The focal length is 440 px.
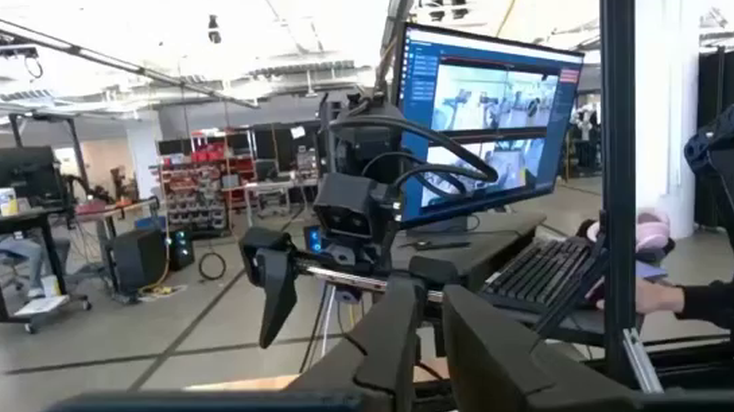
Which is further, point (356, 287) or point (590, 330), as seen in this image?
point (590, 330)

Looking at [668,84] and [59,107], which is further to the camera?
[59,107]

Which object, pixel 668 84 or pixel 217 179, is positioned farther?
pixel 217 179

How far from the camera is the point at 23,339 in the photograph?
3337 millimetres

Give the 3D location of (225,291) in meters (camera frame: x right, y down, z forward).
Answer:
(-1.290, 0.787, 4.027)

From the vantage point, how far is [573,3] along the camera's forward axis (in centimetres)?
424.8

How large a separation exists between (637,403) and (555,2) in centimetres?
501.4

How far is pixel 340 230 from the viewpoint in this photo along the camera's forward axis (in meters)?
0.363

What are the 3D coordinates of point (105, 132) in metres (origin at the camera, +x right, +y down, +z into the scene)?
(-3.025, -0.845, 5.223)

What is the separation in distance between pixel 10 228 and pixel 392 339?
430.0 cm

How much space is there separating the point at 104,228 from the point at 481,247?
4243mm

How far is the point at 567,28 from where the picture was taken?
172.88 inches

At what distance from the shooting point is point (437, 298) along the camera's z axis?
0.341 m

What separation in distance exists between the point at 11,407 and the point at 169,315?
3.904 ft

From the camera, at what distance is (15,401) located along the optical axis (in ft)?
8.184

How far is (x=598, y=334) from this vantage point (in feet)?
2.461

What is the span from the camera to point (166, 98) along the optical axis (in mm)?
5272

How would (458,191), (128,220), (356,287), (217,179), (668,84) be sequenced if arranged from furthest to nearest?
(217,179), (128,220), (668,84), (458,191), (356,287)

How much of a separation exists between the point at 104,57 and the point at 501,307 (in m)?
5.029

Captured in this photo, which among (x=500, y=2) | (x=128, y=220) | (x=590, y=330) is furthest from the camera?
(x=128, y=220)

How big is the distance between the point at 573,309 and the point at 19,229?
13.428ft

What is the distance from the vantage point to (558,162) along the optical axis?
128.5 cm

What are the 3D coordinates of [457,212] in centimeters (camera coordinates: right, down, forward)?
(22.2, 1.6, 106.2)
